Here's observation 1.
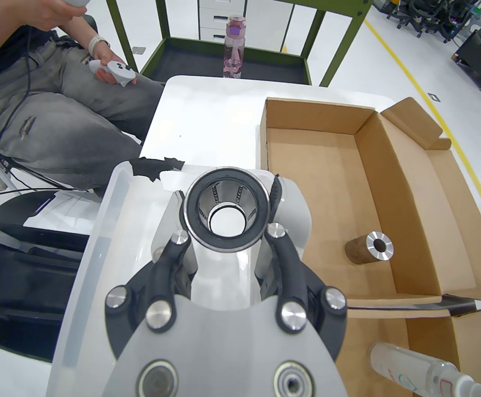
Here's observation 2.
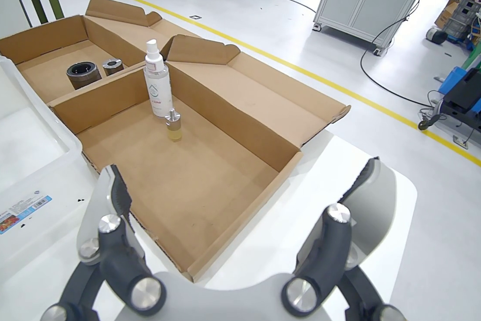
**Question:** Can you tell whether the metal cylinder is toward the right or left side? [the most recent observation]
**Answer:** left

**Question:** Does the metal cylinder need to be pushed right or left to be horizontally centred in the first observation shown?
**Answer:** left

